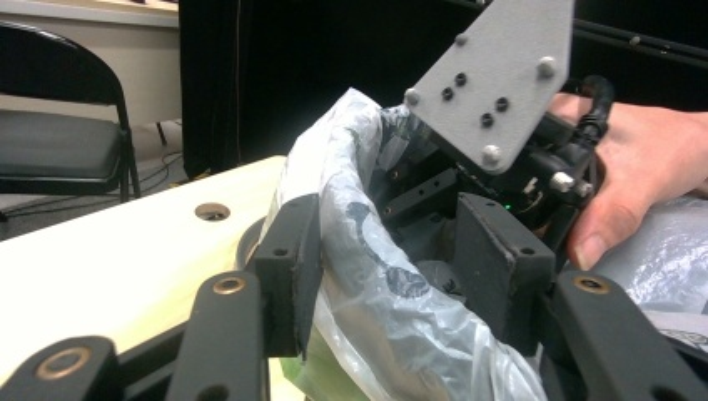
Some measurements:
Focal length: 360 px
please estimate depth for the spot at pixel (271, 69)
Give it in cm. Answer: 154.0
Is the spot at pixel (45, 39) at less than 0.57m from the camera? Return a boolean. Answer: False
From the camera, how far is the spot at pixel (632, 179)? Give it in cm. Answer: 16.7
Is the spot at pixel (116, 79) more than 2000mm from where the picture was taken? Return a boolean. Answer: False
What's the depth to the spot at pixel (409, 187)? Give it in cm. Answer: 20.9
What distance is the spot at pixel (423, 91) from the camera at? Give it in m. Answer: 0.141
